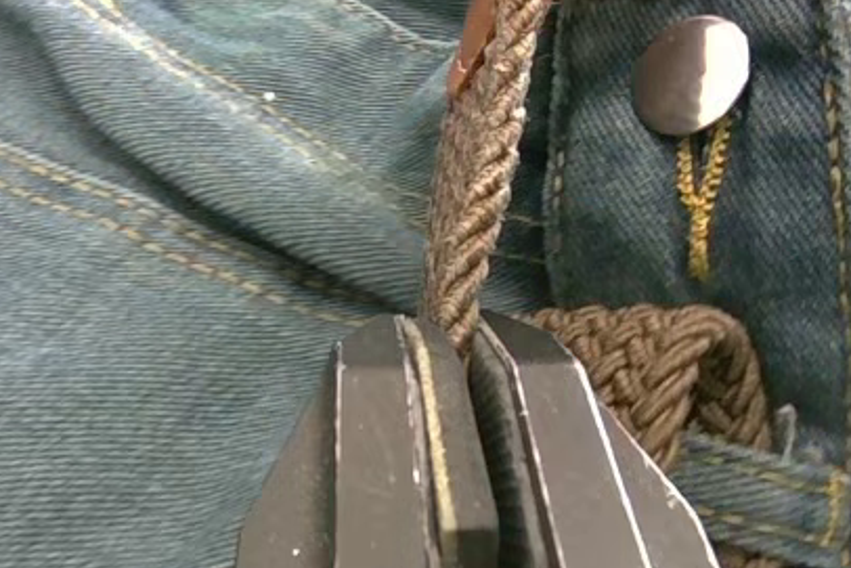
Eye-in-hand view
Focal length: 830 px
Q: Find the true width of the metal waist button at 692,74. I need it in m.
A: 0.016 meters.
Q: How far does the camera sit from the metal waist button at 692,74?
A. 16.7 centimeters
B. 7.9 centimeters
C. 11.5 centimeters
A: C
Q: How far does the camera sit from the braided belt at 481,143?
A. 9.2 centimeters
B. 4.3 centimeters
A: A
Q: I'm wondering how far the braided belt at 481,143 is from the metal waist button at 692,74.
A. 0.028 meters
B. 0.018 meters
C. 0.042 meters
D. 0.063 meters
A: C
